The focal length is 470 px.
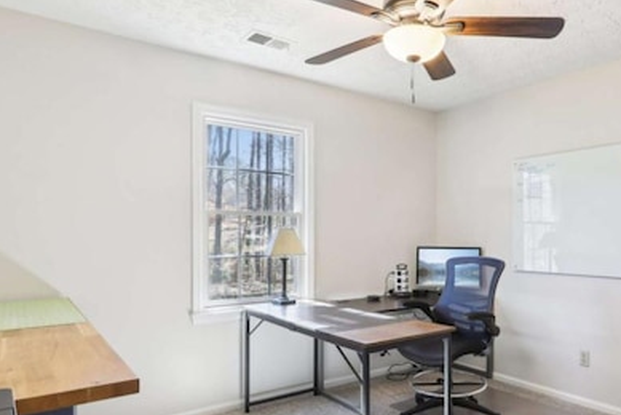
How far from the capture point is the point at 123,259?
10.4 feet

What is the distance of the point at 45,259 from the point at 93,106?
96 cm

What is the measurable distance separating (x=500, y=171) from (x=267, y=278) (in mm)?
2176

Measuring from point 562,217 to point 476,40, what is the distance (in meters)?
1.52

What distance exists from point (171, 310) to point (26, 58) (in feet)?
5.55

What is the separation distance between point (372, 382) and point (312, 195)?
170 centimetres

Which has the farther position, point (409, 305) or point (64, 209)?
point (409, 305)

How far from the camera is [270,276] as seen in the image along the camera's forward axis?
3.80 meters

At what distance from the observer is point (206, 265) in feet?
11.4

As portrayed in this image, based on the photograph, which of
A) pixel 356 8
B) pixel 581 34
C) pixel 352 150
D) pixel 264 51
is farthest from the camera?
pixel 352 150

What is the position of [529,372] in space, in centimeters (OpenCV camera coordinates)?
(180, 136, 360)

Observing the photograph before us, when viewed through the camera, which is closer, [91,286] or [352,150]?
[91,286]

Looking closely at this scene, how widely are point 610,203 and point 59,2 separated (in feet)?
11.9

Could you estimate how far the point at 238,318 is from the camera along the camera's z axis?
351 centimetres

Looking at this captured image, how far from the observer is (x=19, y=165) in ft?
9.61

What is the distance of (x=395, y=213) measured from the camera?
434 centimetres

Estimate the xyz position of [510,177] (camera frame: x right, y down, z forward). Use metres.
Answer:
(1.72, -0.25, 3.87)

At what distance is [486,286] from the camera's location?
3084mm

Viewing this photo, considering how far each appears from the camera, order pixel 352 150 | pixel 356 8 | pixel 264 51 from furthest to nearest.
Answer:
pixel 352 150 > pixel 264 51 > pixel 356 8

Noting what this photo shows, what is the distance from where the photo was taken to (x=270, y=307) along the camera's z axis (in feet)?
11.1

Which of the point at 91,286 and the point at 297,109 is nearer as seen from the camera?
the point at 91,286

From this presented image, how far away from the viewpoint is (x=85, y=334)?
1974mm

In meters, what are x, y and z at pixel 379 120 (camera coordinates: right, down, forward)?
(0.65, -0.78, 4.30)
